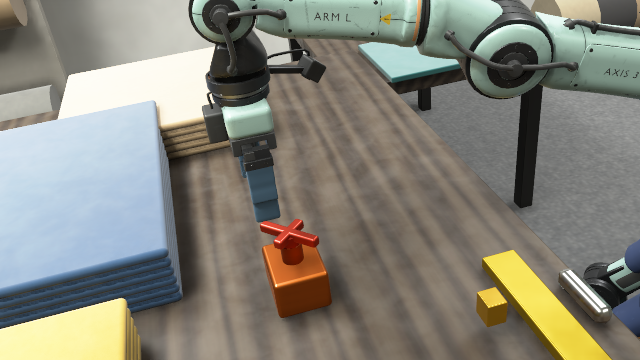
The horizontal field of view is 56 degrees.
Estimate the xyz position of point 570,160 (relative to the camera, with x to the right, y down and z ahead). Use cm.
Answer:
(101.5, -7.9, 244.4)

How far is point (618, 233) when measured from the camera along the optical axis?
2.033 meters

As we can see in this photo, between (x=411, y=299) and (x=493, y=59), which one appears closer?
(x=493, y=59)

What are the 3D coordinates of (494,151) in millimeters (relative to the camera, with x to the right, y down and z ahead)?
(743, -121, 2568)

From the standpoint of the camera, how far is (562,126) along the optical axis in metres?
2.683

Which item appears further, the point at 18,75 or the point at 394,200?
the point at 18,75

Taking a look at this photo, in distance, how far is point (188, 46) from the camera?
3329 millimetres

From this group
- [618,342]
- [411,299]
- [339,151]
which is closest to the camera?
[618,342]

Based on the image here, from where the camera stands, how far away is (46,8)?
3.049 m

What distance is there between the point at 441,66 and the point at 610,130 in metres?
1.223

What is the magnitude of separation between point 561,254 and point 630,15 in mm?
1864

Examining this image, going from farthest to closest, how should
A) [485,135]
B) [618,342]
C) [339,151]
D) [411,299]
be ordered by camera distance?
[485,135], [339,151], [411,299], [618,342]

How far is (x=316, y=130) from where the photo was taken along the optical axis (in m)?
1.262

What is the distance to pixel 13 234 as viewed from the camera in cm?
88.3

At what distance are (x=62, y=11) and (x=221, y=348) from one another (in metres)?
2.801

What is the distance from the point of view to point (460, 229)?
36.60 inches

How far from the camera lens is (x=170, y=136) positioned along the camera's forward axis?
1192mm

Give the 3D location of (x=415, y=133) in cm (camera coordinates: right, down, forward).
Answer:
(19.1, -9.3, 120.4)

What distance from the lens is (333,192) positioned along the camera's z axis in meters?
1.057

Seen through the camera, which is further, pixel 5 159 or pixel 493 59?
pixel 5 159

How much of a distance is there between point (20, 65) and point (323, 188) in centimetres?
196.5

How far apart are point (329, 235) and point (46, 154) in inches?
21.50

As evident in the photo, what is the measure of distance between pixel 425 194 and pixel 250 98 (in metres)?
0.468
